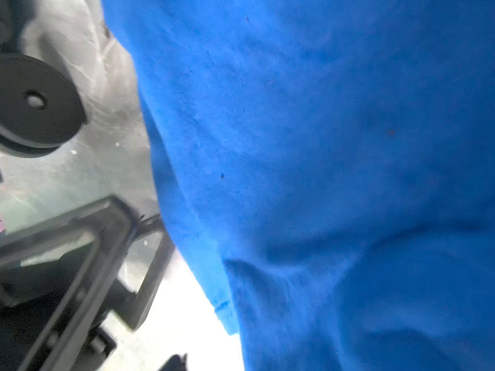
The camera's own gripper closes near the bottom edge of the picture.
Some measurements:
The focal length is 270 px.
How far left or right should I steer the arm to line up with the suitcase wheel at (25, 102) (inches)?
left by 6.5 in
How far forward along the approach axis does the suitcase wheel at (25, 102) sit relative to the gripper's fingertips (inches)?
5.3 in
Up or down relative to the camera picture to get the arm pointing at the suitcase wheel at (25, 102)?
up
